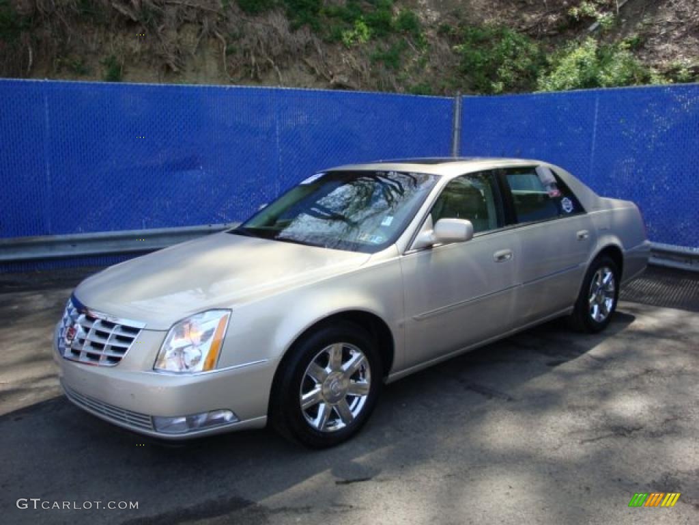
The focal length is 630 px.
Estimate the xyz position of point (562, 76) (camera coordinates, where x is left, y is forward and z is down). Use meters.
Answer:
(-4.23, 12.62, -3.70)

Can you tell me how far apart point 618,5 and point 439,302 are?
48.1 ft

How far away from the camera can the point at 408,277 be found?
4.05m

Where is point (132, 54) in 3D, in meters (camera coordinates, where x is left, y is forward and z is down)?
(4.05, 11.87, -3.89)

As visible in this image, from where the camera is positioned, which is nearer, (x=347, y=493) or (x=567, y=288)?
(x=347, y=493)

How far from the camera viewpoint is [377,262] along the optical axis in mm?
3932

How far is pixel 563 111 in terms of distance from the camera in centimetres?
912

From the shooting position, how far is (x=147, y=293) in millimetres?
3605

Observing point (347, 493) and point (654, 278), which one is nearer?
point (347, 493)

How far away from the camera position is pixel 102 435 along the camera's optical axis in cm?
393

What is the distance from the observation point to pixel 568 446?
12.4 ft

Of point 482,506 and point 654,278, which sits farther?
point 654,278

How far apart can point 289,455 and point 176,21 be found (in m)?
10.8

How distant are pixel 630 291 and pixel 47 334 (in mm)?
6248

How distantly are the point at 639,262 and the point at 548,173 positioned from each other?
1543 millimetres

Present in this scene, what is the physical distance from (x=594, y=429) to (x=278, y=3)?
11884 mm

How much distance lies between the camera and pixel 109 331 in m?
3.42

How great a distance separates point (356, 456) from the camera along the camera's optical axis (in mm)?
3646

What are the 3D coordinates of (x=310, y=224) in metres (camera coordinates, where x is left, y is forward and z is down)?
(0.28, 4.53, -0.27)

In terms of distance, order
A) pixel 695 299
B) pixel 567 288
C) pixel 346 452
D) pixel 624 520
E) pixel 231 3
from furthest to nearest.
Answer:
pixel 231 3, pixel 695 299, pixel 567 288, pixel 346 452, pixel 624 520

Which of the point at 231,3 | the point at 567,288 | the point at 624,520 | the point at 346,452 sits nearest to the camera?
the point at 624,520

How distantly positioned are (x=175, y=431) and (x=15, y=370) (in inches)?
98.5

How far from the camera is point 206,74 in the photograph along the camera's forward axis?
12.6 meters
